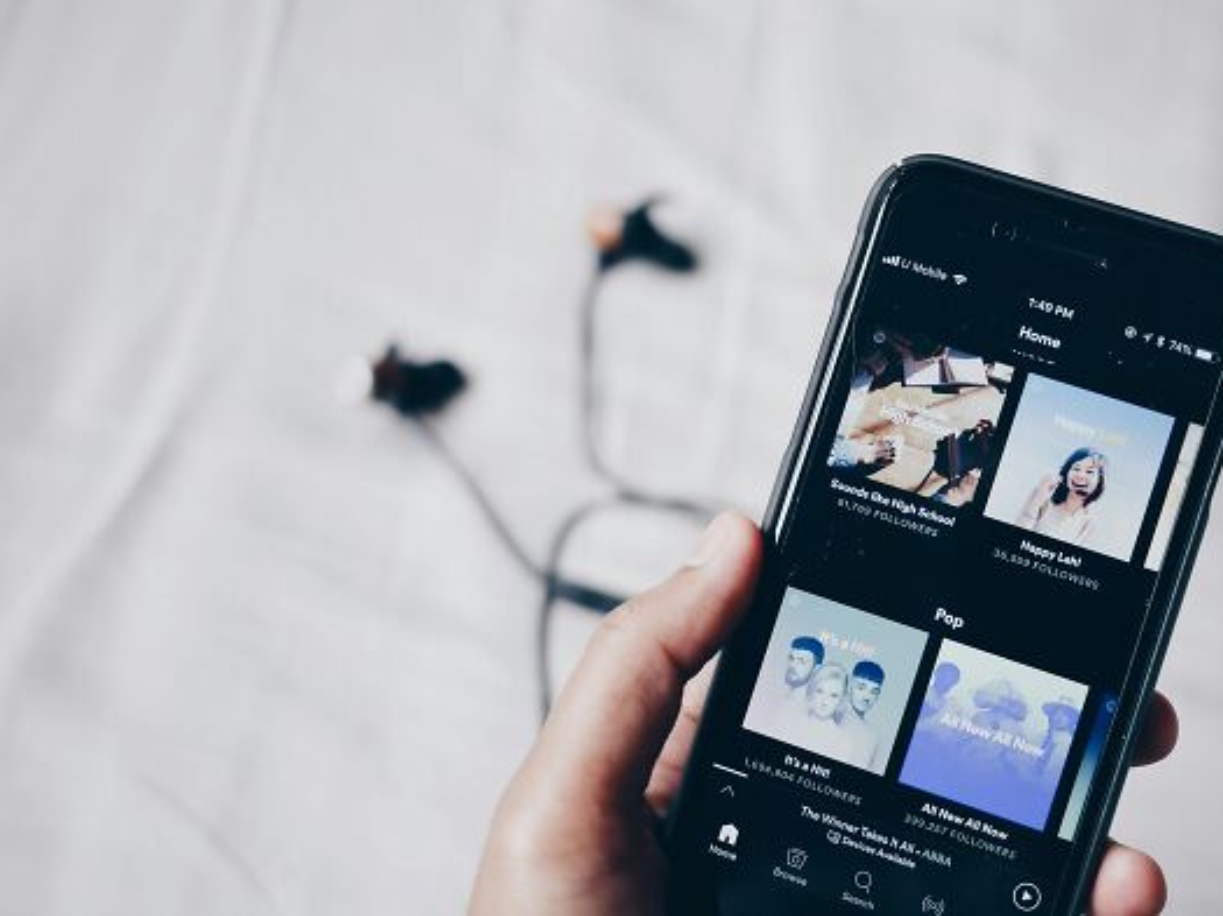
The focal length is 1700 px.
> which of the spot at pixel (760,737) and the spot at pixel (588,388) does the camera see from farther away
spot at pixel (588,388)
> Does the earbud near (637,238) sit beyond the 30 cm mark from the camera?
Yes
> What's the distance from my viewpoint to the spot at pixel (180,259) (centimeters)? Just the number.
38.1
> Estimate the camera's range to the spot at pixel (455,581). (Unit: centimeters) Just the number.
36.6
